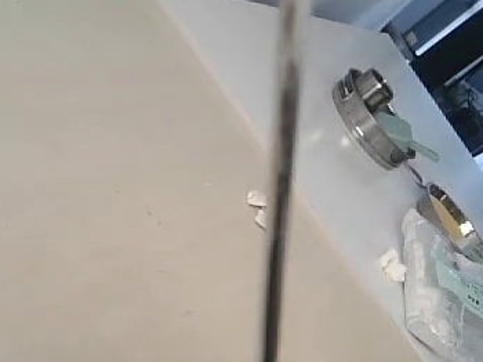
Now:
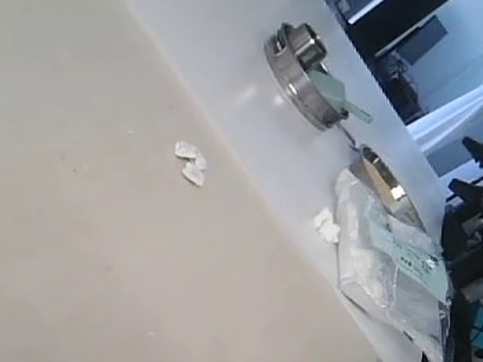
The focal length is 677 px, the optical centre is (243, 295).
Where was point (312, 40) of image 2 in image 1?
[379, 84]
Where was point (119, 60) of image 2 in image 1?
[197, 116]
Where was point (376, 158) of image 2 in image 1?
[443, 195]
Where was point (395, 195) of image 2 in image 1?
[463, 231]
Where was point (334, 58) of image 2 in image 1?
[401, 99]
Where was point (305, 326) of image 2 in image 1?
out of view
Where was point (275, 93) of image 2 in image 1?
[342, 135]
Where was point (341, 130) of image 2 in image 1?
[408, 168]
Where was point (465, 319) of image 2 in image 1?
out of view
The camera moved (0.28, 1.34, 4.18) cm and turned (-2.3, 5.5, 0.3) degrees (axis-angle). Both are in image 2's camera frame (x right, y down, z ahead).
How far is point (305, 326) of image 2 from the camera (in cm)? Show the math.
In image 1: out of view, so can't triangulate
Depth by eye ≈ 76.5 cm
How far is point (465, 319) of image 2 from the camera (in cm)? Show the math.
In image 1: out of view, so can't triangulate
Depth by eye ≈ 156.9 cm
